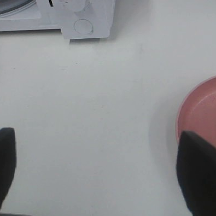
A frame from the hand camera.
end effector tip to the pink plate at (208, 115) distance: 30 centimeters
